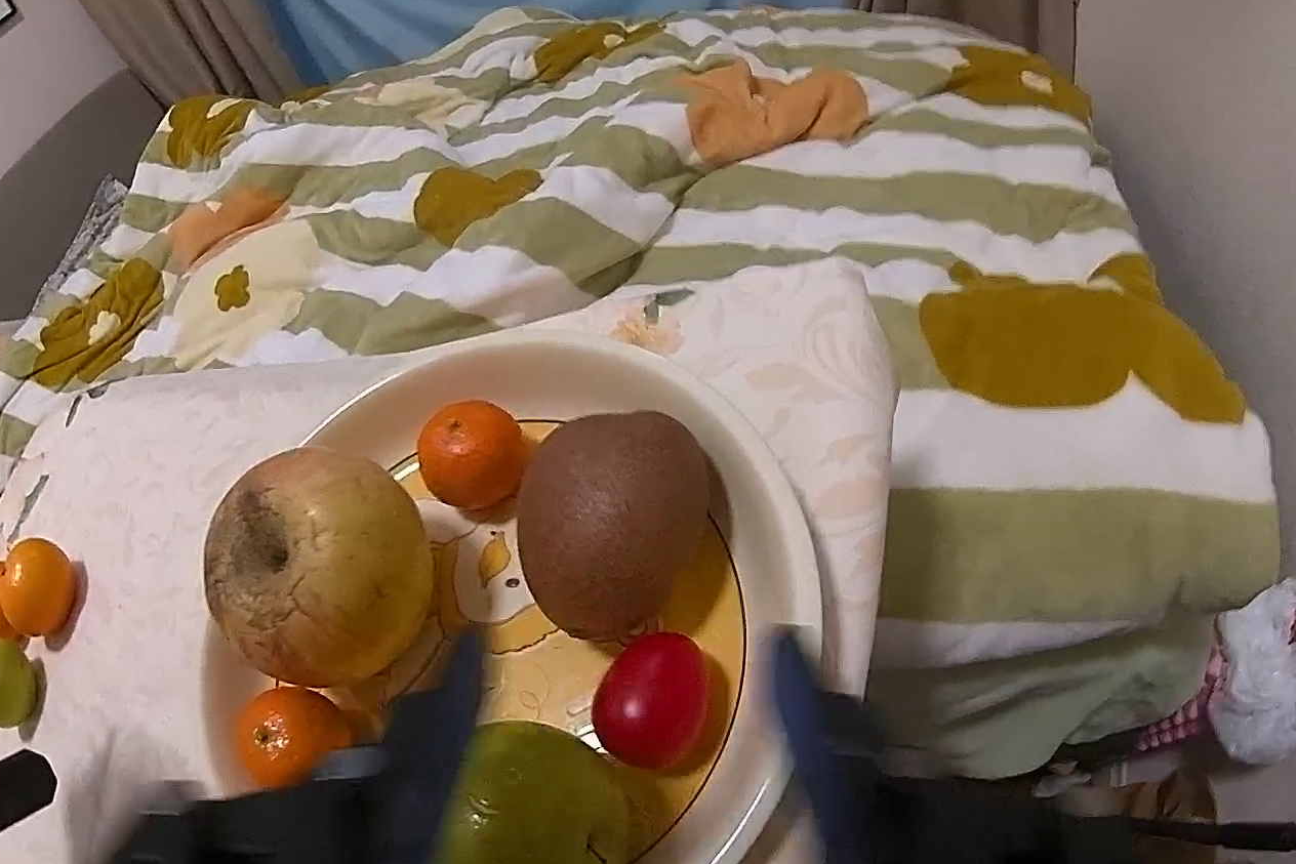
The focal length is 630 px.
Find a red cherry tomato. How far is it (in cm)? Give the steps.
Pixel: (652, 699)
Edge pixels: (605, 674), (703, 723)
Span in the image = √((703 - 605)² + (723 - 674)²) = 110 px
Physical span ≈ 2.6 cm
Distance from the camera = focal length × physical span / span in the image = 630 × 2.6 / 110 = 14.9 cm
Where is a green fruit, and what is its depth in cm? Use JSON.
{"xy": [532, 830], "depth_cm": 10.8}
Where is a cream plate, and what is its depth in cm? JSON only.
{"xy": [788, 523], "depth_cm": 15.3}
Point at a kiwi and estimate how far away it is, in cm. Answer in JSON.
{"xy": [614, 523], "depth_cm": 15.5}
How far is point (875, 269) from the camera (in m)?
0.426
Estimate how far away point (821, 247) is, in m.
0.501
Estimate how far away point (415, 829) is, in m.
0.064
